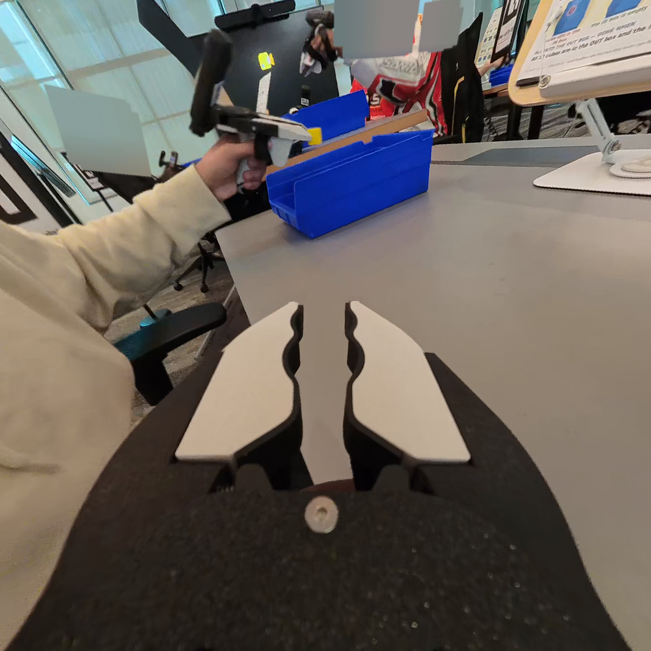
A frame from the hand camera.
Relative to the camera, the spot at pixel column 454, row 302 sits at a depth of 27.0 centimetres.
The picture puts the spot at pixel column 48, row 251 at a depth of 34.4 centimetres.
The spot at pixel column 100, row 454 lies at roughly 23.8 centimetres from the camera.
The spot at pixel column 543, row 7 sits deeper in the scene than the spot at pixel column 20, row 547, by 19.2 centimetres.
